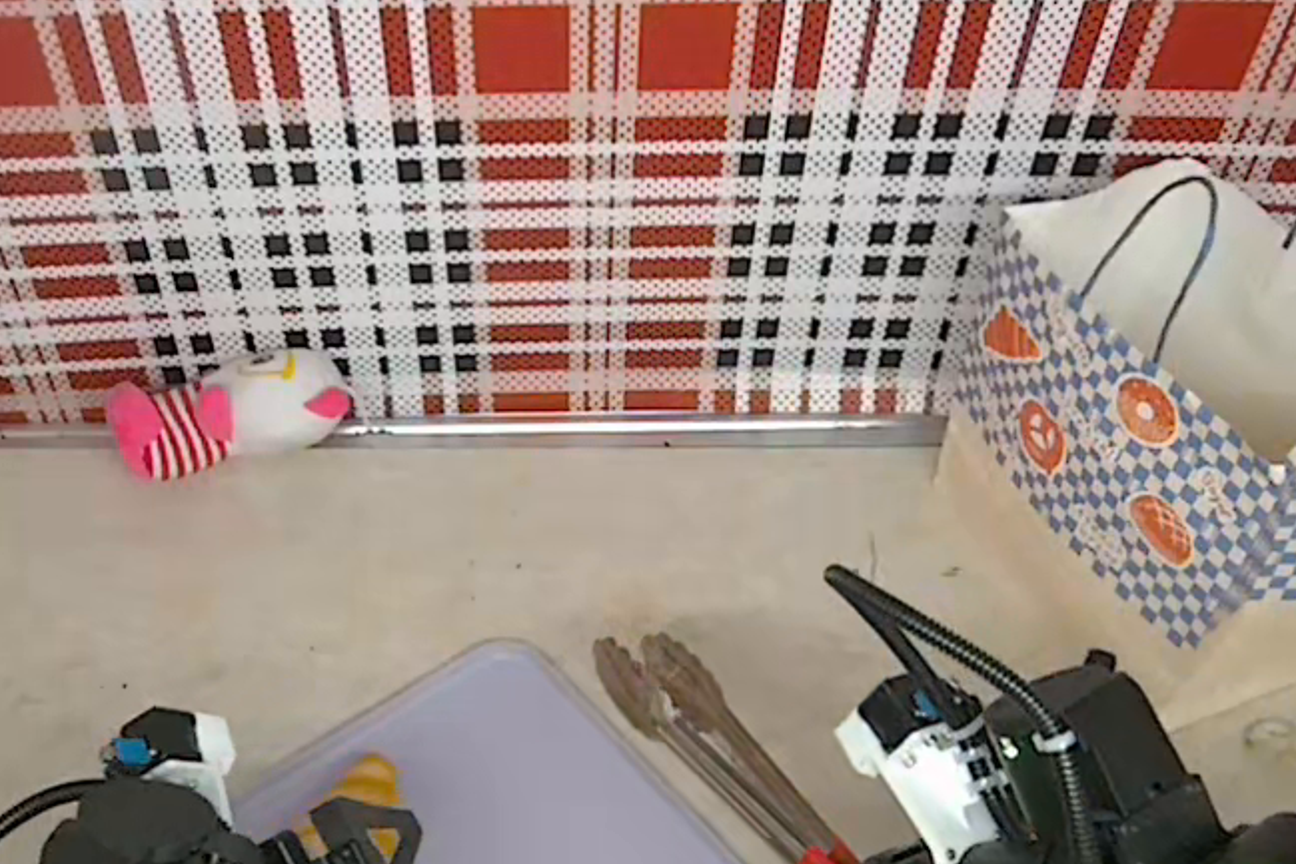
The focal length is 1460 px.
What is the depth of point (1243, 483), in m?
0.865
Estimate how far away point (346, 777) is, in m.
1.005
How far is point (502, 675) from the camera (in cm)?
107.6
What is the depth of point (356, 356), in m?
1.240
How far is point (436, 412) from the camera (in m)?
1.285
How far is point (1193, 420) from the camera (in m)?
0.879
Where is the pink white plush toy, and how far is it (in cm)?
(162, 432), 115.1 cm
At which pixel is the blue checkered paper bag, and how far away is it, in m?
(1185, 404), 0.880 m
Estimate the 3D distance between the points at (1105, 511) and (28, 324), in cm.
84.0
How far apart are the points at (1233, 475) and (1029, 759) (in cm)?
35.3
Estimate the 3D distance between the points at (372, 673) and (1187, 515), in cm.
56.0
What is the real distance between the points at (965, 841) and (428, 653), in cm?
49.5
